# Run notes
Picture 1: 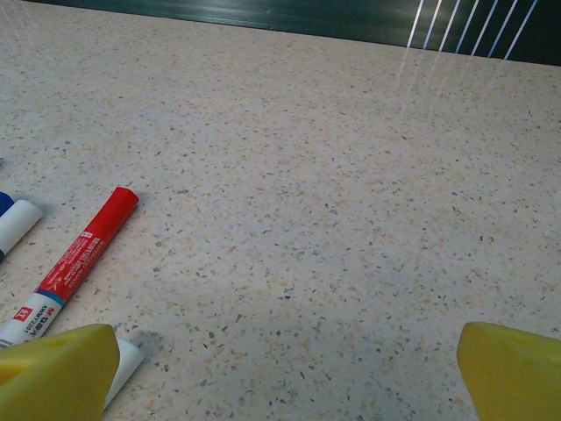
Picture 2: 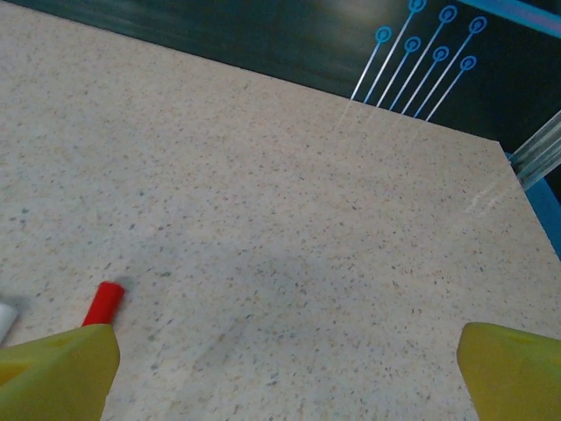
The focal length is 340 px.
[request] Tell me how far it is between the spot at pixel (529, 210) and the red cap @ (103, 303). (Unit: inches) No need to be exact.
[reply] 18 inches
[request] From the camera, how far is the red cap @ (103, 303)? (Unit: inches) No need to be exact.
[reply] 8 inches
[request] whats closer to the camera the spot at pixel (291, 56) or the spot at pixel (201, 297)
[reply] The spot at pixel (201, 297)
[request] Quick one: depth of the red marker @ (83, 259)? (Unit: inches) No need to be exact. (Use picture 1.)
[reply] 7 inches
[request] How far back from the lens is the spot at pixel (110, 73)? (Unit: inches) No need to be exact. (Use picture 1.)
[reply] 13 inches
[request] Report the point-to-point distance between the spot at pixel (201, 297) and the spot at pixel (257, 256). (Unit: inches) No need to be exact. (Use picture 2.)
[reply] 2 inches
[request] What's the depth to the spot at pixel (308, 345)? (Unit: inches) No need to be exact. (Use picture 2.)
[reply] 9 inches
